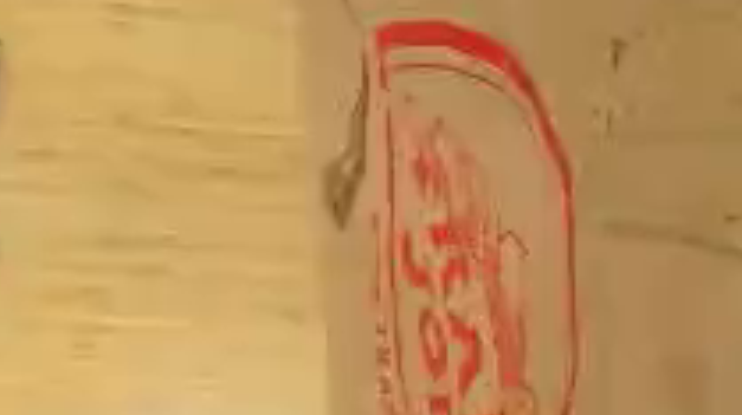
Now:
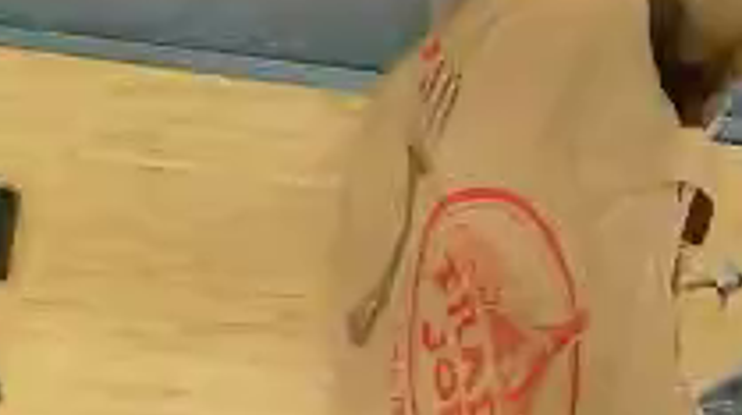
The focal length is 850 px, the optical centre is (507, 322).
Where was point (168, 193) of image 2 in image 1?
[152, 33]
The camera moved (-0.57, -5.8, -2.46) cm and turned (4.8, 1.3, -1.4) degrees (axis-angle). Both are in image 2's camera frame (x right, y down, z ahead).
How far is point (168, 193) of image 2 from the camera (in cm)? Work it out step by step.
In image 1: (152, 33)
Lens distortion: small
With the camera's turn undone = (152, 33) rotated by (-4.8, -1.3, 1.4) degrees = (145, 99)
Shift in y = 99 - 193 = -94 px
Pixels from centre = 99 - 322 = -223 px
Depth = (focal length × move down - pixels from centre × move ahead) / shift = (850 × (-5.8) - (-223) × (-2.46)) / (-94) = (-4930 - 548.58) / (-94) = -5478.58 / (-94) = 58.3 cm
